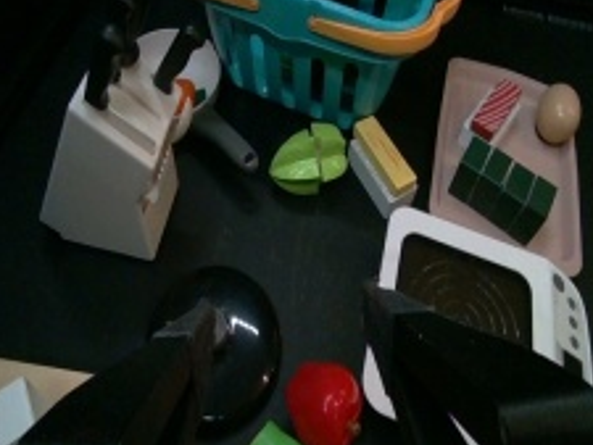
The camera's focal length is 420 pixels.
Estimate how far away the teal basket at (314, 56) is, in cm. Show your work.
True span: about 22.4 cm
Opposite edges: (209, 17), (449, 17)
Span in the image = 449 - 209 = 240 px
Depth = focal length * true span / span in the image = 420 * 22.4 / 240 = 39.2 cm
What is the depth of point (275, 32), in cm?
37.5
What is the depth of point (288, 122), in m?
0.452
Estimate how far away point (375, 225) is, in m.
0.399
